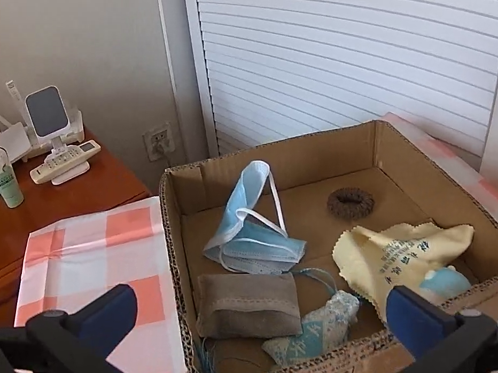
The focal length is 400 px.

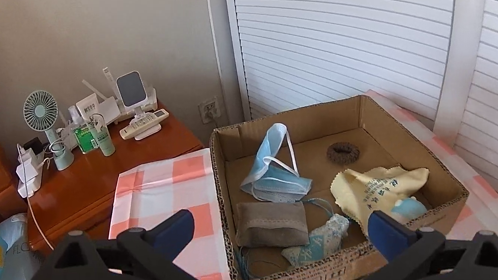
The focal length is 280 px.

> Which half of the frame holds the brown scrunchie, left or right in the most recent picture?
right
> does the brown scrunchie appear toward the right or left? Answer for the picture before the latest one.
right
